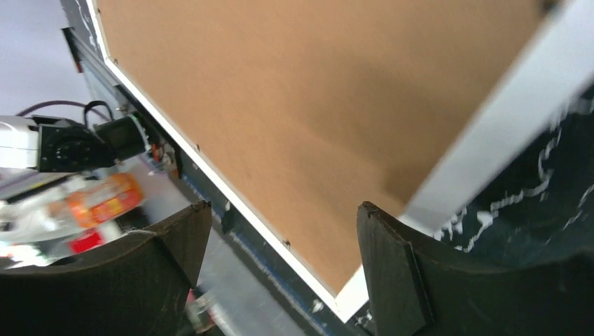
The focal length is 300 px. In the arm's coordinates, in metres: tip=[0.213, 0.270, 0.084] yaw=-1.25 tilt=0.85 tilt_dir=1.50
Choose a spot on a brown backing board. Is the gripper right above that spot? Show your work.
Brown backing board: pixel (322, 92)
Where the gripper would land: (341, 170)
Offset right in the picture ≈ -0.016 m
Offset up in the picture ≈ 0.043 m
Picture right, in the arm's axes = (cos(yaw), sin(yaw)) = (cos(-1.25), sin(-1.25)) = (0.315, -0.949)
Picture up, in the arm's axes = (-sin(yaw), cos(yaw)) = (0.949, 0.315)
Move = offset right × picture right + offset up × picture up = -0.016 × (0.315, -0.949) + 0.043 × (0.949, 0.315) = (0.036, 0.029) m
Target = tip + move = (0.213, 0.270) + (0.036, 0.029) = (0.249, 0.299) m
Length of the move = √(0.036² + 0.029²) = 0.046 m
Lined up (within 0.02 m)? 0.046 ≥ 0.02, so no
